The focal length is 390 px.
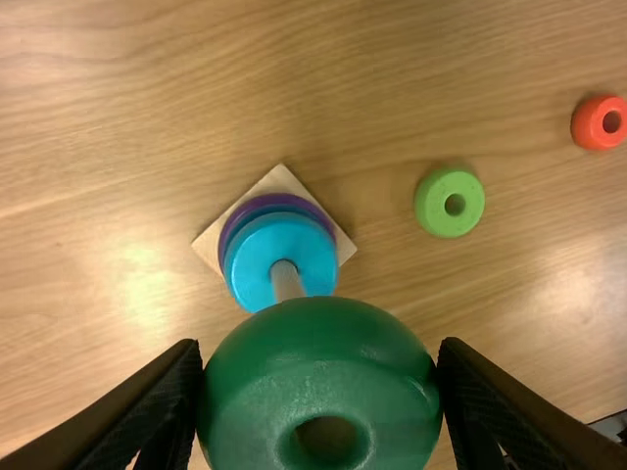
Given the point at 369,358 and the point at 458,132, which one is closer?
the point at 369,358

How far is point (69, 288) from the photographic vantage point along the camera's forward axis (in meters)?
0.267

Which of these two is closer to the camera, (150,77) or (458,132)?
(150,77)

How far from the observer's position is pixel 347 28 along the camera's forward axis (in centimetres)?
26.2

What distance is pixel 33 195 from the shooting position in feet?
0.821

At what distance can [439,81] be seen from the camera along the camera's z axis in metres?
0.281

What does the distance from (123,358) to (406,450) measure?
264mm

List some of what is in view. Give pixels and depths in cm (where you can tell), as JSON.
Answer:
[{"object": "light blue ring", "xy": [260, 249]}, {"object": "dark green ring", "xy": [318, 368]}, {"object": "purple ring", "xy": [230, 230]}, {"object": "peg", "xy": [287, 280], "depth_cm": 18.0}]

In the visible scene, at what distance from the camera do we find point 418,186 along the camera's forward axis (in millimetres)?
292

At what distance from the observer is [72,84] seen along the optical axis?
24.0 centimetres

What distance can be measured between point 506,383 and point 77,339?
0.298 metres

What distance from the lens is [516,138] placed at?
0.302 m

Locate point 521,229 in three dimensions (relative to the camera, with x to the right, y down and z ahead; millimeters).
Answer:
(172, -3, 321)

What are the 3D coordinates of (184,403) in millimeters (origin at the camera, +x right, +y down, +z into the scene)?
(-24, 31, 69)

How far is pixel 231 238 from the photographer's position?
0.225m

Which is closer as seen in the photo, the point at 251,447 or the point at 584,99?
the point at 251,447

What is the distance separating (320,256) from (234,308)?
108 millimetres

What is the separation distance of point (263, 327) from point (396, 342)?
2.8cm
